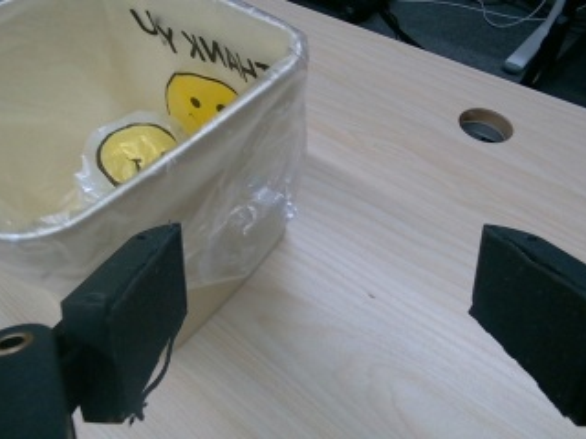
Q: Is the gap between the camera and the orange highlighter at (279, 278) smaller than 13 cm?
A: I can't spot any orange highlighter.
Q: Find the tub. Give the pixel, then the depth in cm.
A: (90, 145), 22.7 cm
